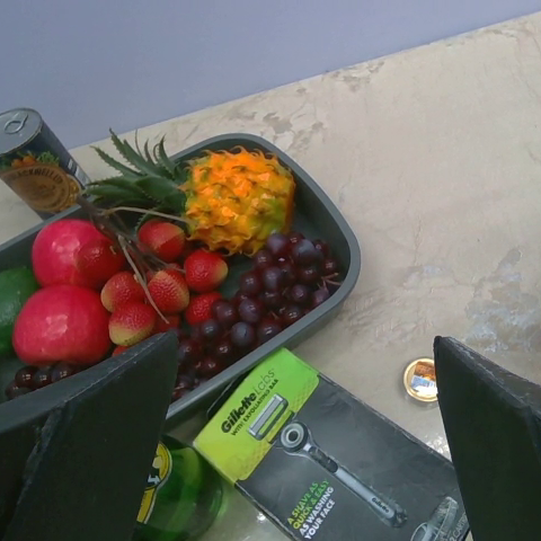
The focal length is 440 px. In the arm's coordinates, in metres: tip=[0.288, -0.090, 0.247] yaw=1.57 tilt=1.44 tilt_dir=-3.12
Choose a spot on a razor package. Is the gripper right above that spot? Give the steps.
Razor package: at (333, 462)
Where the gripper would land: (351, 460)
Offset right in the picture ≈ -0.012 m
Offset up in the picture ≈ -0.001 m
Picture right, in the arm's axes = (cos(yaw), sin(yaw)) = (cos(1.57), sin(1.57)) = (0.001, 1.000)
Picture up, in the arm's axes = (-sin(yaw), cos(yaw)) = (-1.000, 0.001)
Move = offset right * picture right + offset up * picture up = -0.012 * (0.001, 1.000) + (-0.001) * (-1.000, 0.001) = (0.001, -0.012) m
Target = tip + move = (0.288, -0.090) + (0.001, -0.012) = (0.289, -0.102) m
Distance to move = sqrt(0.001^2 + (-0.012)^2) = 0.012 m
Lined up (within 0.02 m)? 0.012 < 0.02, so yes
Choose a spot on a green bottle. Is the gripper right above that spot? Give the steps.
Green bottle: at (175, 497)
Where the gripper would land: (351, 460)
Offset right in the picture ≈ -0.105 m
Offset up in the picture ≈ -0.025 m
Picture right, in the arm's axes = (cos(yaw), sin(yaw)) = (cos(1.57), sin(1.57)) = (0.001, 1.000)
Picture up, in the arm's axes = (-sin(yaw), cos(yaw)) = (-1.000, 0.001)
Move = offset right * picture right + offset up * picture up = -0.105 * (0.001, 1.000) + (-0.025) * (-1.000, 0.001) = (0.025, -0.105) m
Target = tip + move = (0.288, -0.090) + (0.025, -0.105) = (0.313, -0.195) m
Distance to move = sqrt(0.025^2 + (-0.105)^2) = 0.108 m
Lined up (within 0.02 m)? 0.108 >= 0.02, so no
